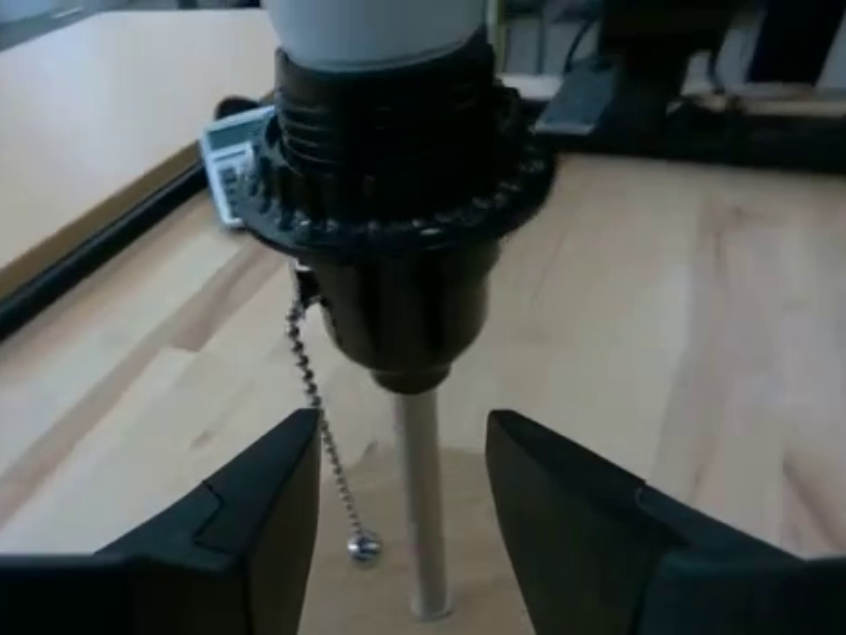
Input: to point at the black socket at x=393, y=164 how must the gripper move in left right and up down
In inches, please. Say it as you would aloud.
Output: zero inches to the left, two inches up
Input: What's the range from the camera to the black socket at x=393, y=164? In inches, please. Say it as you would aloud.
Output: three inches
